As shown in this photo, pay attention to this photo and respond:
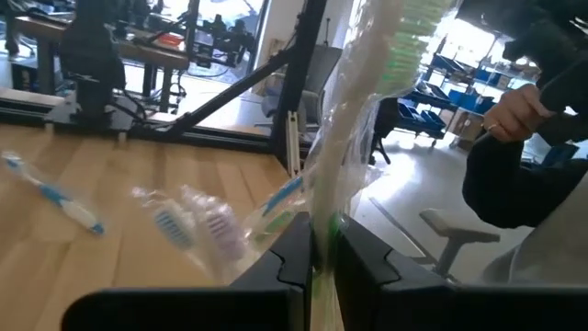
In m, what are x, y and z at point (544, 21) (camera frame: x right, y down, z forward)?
(0.320, -0.189, 0.379)

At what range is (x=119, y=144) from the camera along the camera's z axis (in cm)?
52.2

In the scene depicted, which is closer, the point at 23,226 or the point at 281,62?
the point at 23,226

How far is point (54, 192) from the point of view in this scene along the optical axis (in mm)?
355

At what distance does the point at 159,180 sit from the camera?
452mm

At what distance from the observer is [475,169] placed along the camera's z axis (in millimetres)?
592

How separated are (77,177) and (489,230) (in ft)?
3.001

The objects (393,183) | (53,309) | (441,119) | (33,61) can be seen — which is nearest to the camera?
(53,309)

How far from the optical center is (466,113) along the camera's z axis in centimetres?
491.9

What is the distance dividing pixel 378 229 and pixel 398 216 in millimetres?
372

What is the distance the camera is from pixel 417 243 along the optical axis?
2.160 meters

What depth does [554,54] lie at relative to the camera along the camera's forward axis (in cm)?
36.0

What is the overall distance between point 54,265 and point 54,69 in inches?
70.94

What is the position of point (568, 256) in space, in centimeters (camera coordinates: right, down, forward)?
(51.9, 16.9, 56.0)

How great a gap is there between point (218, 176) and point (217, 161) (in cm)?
6.4

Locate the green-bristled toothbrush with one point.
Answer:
(345, 119)

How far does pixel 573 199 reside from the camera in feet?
1.883

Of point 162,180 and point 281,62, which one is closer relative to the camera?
point 162,180
